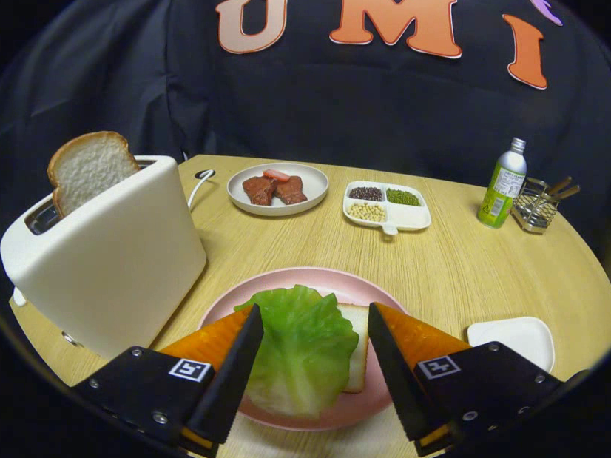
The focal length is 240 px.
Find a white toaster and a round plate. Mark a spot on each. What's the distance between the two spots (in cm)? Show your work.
White toaster: pixel (117, 271), depth ~ 14.3 cm
Round plate: pixel (314, 178), depth ~ 54.1 cm
Difference in the image plane ~ 21.1 cm
Depth difference = 54.1 - 14.3 = 39.8 cm
Distance = sqrt(difference in the image plane**2 + depth difference**2) = sqrt(21.1**2 + 39.8**2) = 45.0 cm
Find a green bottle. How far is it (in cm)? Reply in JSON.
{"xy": [507, 178], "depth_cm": 34.3}
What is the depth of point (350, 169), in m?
0.642
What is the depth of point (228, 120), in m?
0.821
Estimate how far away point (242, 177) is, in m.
0.522
